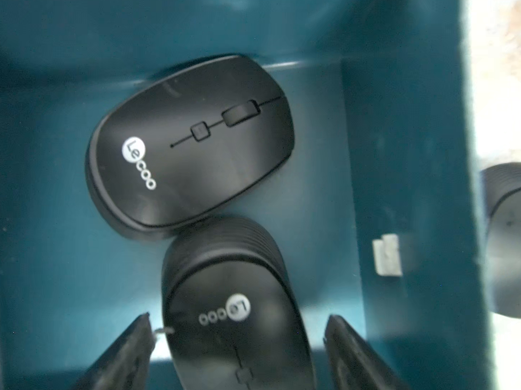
Edge to edge, how wide is the black mouse at (200, 134)? Use metres. 0.057 m.
Measure longest side of the black mouse at (200, 134). Use metres. 0.096 m.
the depth at the black mouse at (200, 134)? Use metres. 0.103 m.
